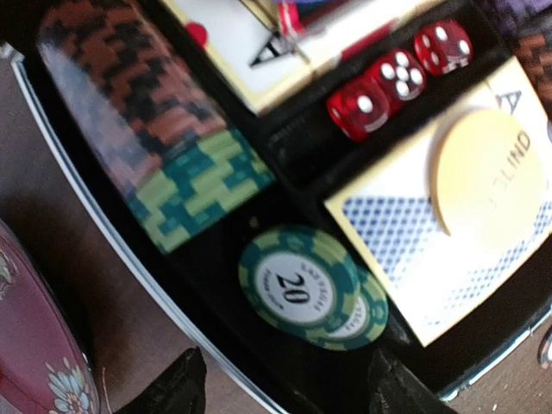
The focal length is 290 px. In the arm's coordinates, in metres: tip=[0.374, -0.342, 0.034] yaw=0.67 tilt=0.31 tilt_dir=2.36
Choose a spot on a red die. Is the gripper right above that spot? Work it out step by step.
Red die: pixel (443, 47)
Going straight down, the gripper lands at: (286, 366)
Gap right in the image ≈ 0.052 m
Gap up in the image ≈ 0.111 m
Image right, in the arm's axes = (cos(yaw), sin(yaw)) = (cos(0.67), sin(0.67)) = (0.784, 0.621)
Image up, in the arm's axes = (-sin(yaw), cos(yaw)) = (-0.621, 0.784)
Move = gap right × image right + gap up × image up = 0.052 × (0.784, 0.621) + 0.111 × (-0.621, 0.784) = (-0.028, 0.119) m
Target = tip + move = (0.374, -0.342) + (-0.028, 0.119) = (0.346, -0.223) m
Distance to move = √((-0.028)² + 0.119²) = 0.122 m
Lined up (within 0.02 m)? 0.122 ≥ 0.02, so no
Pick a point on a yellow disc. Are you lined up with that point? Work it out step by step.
Yellow disc: pixel (487, 172)
Going straight down, the gripper lands at: (286, 366)
Gap right in the image ≈ 0.062 m
Gap up in the image ≈ 0.068 m
Image right, in the arm's axes = (cos(yaw), sin(yaw)) = (cos(0.67), sin(0.67)) = (0.784, 0.621)
Image up, in the arm's axes = (-sin(yaw), cos(yaw)) = (-0.621, 0.784)
Move = gap right × image right + gap up × image up = 0.062 × (0.784, 0.621) + 0.068 × (-0.621, 0.784) = (0.006, 0.092) m
Target = tip + move = (0.374, -0.342) + (0.006, 0.092) = (0.380, -0.250) m
Distance to move = √(0.006² + 0.092²) = 0.092 m
Lined up (within 0.02 m)? 0.092 ≥ 0.02, so no
